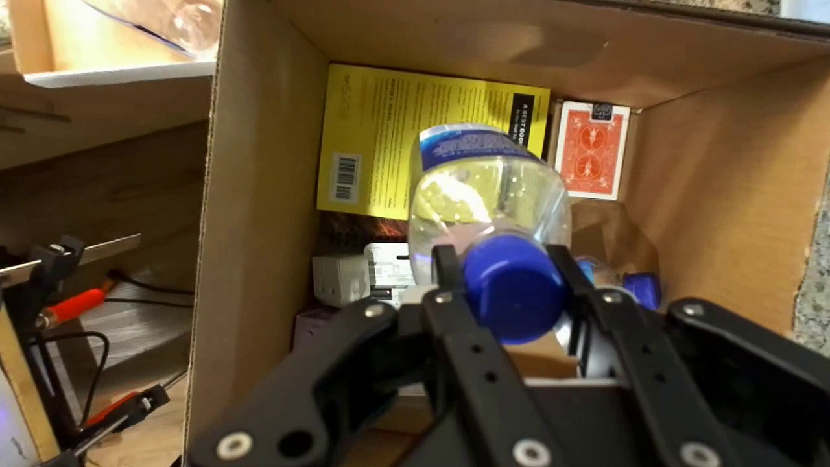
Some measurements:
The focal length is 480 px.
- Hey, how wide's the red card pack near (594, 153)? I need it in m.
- 0.07 meters
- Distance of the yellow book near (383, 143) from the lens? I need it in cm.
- 45 centimeters
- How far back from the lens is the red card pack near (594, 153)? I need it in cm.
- 47 centimeters
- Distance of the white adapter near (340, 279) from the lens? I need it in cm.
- 45 centimeters
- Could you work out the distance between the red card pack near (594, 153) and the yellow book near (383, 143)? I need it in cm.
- 21 centimeters
